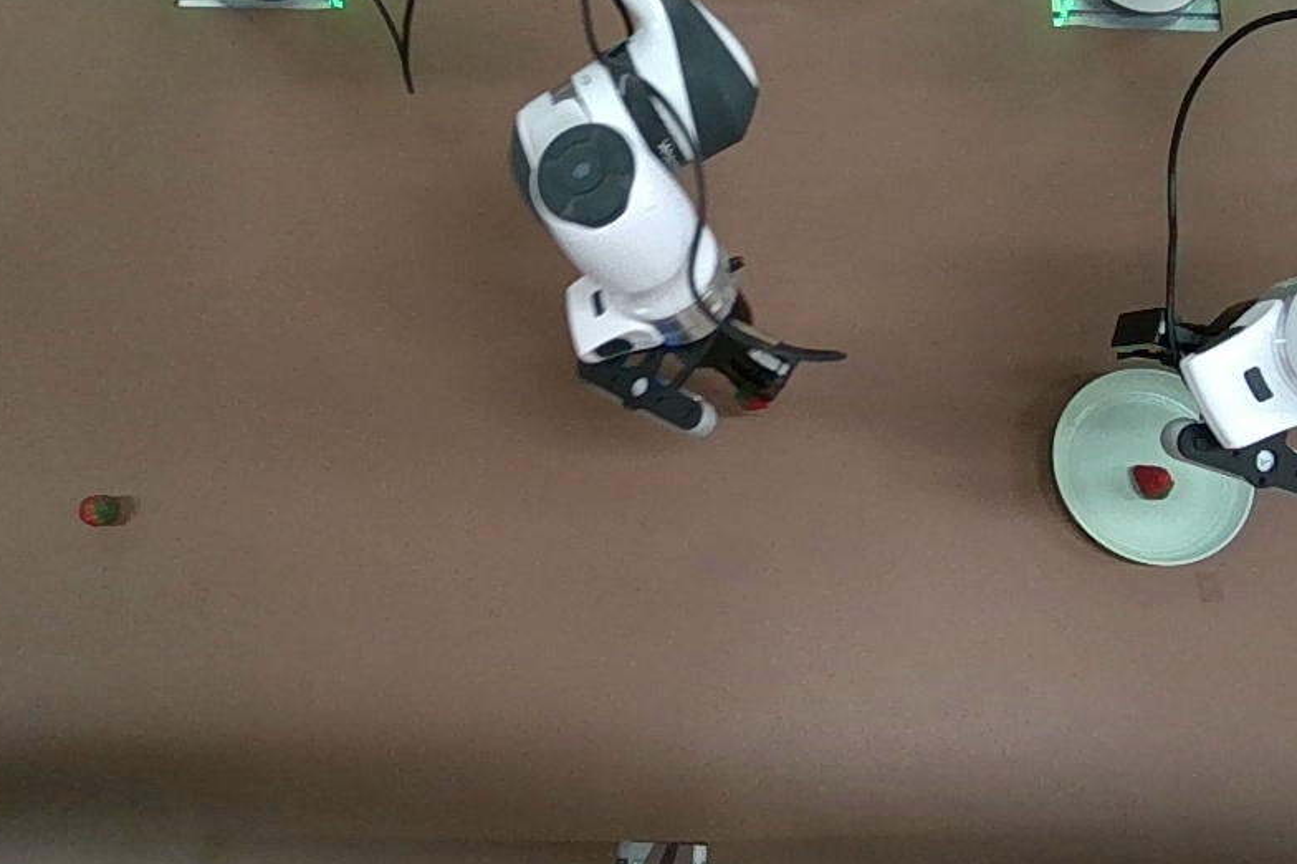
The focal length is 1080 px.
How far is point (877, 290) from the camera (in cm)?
113.9
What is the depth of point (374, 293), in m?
1.141
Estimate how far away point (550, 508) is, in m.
1.065
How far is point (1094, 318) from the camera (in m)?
1.126
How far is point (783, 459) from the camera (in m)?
1.082
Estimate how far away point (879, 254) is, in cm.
115.3
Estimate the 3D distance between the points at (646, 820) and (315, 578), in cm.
38.9
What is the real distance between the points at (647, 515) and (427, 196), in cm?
43.1
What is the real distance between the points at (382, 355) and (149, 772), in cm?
44.3
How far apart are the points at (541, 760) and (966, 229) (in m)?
0.694
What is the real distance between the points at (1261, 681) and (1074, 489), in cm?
24.2
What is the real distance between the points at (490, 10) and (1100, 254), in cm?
74.1
